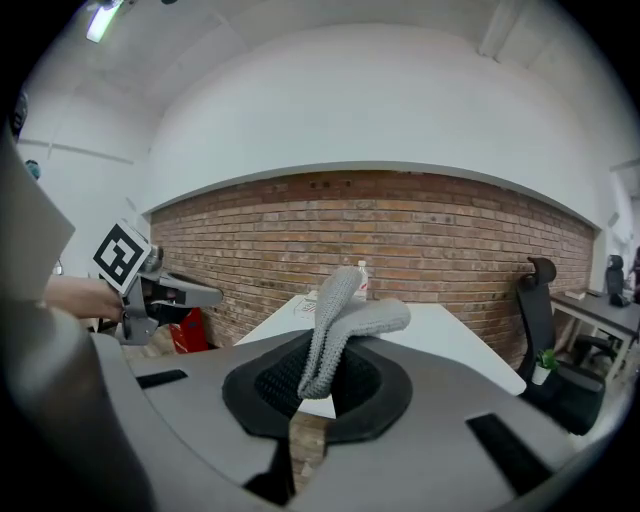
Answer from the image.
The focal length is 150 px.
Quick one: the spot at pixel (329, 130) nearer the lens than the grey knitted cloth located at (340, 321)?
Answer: No.
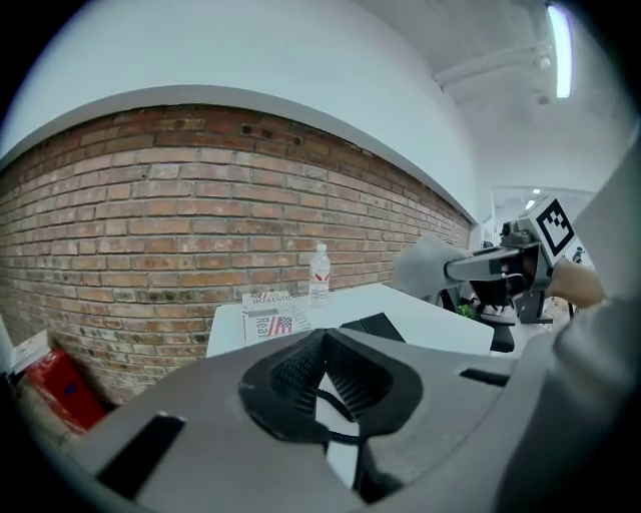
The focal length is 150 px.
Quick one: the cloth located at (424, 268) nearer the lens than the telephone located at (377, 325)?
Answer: Yes.
